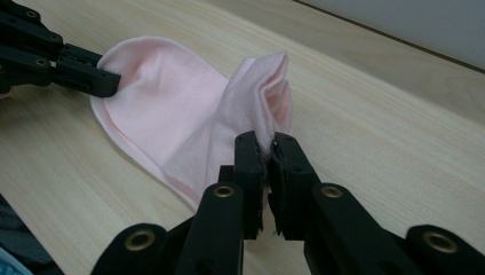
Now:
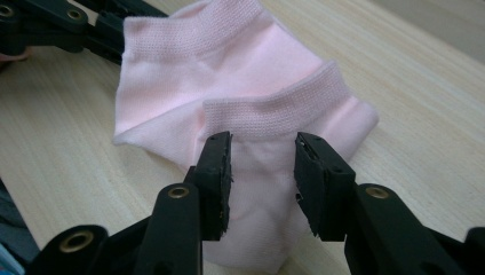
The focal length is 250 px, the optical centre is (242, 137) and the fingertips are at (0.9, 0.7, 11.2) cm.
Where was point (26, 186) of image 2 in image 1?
[26, 199]
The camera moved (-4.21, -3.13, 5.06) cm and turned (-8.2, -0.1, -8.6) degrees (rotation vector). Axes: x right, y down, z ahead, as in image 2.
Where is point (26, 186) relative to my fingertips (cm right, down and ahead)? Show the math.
Same point in image 1: (26, 199)
Lens distortion: small
Corrected for the turn = (26, 199) rotated by (8.2, 0.1, 8.6) degrees = (26, 130)
Parallax in y = 130 - 186 = -56 px
Pixels from centre = 130 - 137 = -7 px
Depth = (focal length * move down - pixels from centre * move ahead) / parallax = (250 * (-3.13) - (-7) * 5.06) / (-56) = (-782.5 - (-35.42)) / (-56) = -747.08 / (-56) = 13.3 cm
Right of the camera = (x - centre x) * depth / focal length = (26 - 242) * 13.3 / 250 = -11.5 cm
Down from the camera = (y - centre y) * depth / focal length = (186 - 137) * 13.3 / 250 = 2.6 cm
Offset = (right, down, depth) - fingertips = (-11.5, 2.6, 13.3) - (0.9, 0.7, 11.2) = (-12.4, 1.9, 2.1) cm
Between the fingers? no
